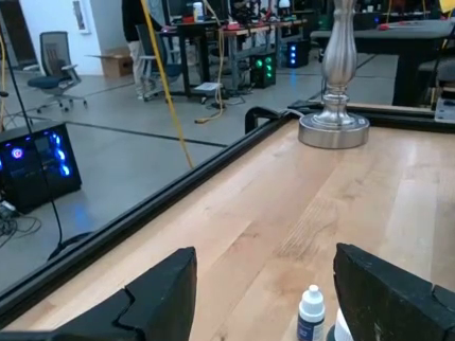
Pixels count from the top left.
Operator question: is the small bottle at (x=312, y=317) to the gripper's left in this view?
no
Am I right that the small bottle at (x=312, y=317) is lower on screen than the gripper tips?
yes
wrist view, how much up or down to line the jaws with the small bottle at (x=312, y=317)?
down 0.105 metres
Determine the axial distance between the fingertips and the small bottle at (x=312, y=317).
0.096 metres
